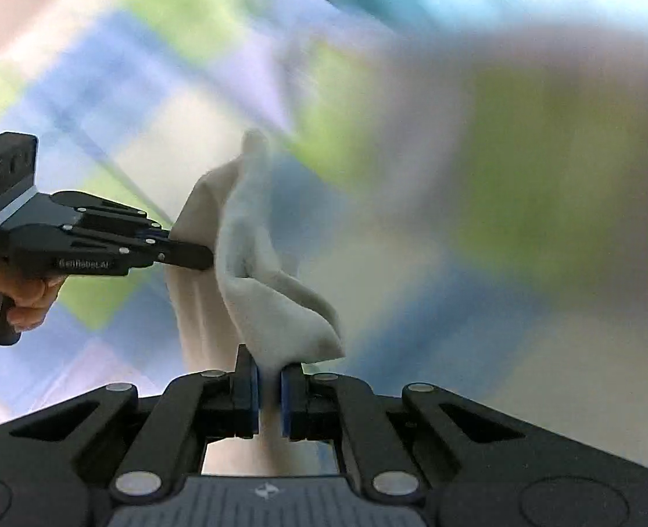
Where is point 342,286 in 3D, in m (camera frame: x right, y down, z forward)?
(0.020, 0.025, 0.470)

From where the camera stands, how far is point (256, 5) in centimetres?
48.6

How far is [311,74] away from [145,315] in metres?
0.38

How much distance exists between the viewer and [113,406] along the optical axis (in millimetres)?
75

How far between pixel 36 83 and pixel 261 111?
0.30 metres

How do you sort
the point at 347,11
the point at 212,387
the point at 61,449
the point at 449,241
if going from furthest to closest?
1. the point at 347,11
2. the point at 449,241
3. the point at 212,387
4. the point at 61,449

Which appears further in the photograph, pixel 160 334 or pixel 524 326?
pixel 160 334

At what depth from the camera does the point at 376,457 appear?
0.07m

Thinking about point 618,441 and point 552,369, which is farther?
point 552,369

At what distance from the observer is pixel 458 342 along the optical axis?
0.35m

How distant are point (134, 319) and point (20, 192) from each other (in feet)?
0.97

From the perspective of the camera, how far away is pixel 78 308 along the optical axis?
0.49 m

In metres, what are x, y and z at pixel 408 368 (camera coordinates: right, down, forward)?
(0.074, 0.089, 0.361)

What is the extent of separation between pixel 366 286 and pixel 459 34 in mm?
261

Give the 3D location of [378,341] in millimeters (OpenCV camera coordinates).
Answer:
(51, 72, 397)

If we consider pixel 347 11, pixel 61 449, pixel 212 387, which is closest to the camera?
pixel 61 449

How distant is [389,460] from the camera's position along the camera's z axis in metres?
0.07

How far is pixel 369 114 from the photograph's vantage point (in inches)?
17.83

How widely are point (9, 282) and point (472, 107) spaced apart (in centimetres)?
38.9

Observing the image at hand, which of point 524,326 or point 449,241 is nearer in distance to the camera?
point 524,326

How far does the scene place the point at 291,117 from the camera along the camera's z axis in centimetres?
54.4

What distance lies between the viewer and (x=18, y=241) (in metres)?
0.23

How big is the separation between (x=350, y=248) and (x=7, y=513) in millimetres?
461
